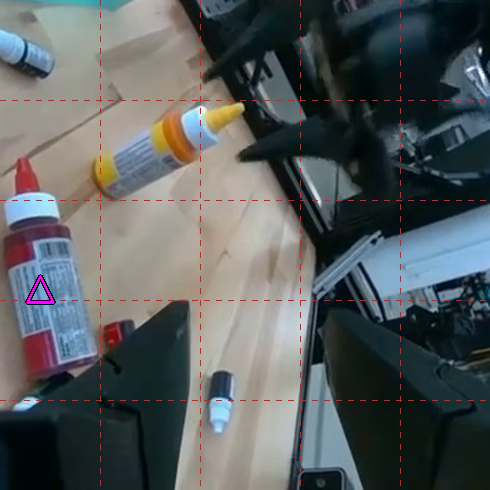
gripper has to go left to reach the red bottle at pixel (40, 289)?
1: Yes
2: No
1
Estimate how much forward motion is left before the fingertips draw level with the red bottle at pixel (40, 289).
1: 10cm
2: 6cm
1
